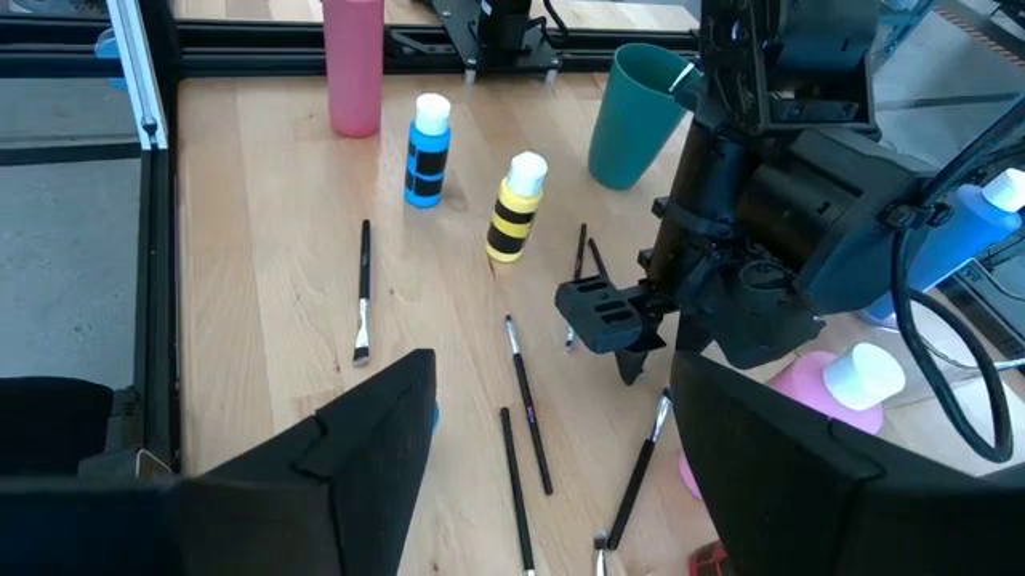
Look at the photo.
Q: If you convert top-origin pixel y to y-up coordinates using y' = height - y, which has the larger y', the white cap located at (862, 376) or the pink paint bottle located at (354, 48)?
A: the pink paint bottle
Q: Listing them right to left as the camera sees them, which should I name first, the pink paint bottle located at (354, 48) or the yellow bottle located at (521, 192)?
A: the yellow bottle
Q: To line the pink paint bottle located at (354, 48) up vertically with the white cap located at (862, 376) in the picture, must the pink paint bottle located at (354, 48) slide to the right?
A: yes
